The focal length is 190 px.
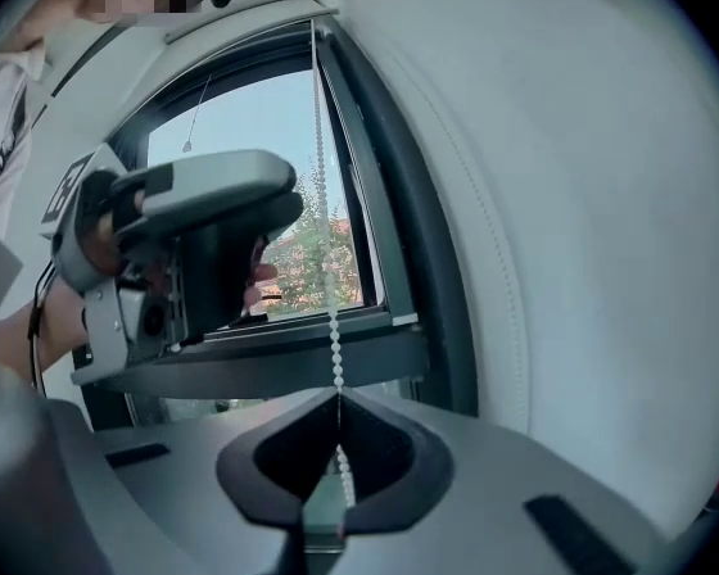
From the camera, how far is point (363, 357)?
0.24 m

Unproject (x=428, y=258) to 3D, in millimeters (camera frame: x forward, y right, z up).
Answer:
(213, 77, 33)

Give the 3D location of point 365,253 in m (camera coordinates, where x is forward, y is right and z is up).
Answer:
(0.458, 0.014, 0.081)

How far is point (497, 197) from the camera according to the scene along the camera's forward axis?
0.439 ft

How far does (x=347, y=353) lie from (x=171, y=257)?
21.1cm

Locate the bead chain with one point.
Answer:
(330, 288)

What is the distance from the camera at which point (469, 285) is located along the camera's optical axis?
0.652 ft

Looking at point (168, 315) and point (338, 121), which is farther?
point (338, 121)

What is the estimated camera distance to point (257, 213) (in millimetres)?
112

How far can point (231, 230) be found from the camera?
0.369 ft

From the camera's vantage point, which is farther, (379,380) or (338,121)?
(338,121)

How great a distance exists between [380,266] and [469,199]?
0.12 m

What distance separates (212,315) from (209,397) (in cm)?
22.1

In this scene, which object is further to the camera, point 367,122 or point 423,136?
point 367,122

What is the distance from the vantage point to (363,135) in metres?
0.26

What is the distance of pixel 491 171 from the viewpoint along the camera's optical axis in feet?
0.43

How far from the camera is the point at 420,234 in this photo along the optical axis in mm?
219

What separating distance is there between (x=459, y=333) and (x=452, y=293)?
0.145 ft
